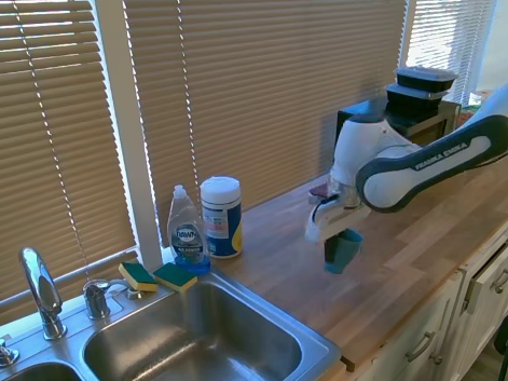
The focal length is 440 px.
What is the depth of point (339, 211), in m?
0.902
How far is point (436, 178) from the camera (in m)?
0.709
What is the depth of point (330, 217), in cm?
89.0
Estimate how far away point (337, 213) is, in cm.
90.0
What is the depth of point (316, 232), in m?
0.892
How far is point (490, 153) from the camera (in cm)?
66.7
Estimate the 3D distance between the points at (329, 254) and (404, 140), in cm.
31.2
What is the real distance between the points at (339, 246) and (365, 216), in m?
0.092
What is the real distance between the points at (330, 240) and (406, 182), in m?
0.284
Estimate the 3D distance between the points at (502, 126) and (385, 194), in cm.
19.8
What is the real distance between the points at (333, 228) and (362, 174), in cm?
18.3
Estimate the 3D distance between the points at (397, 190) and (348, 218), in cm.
22.1
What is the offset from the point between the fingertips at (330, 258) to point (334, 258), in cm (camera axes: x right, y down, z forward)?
0.8, -0.1, -1.0
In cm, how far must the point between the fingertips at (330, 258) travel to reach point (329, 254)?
2.3
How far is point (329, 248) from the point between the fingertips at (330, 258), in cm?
3.8
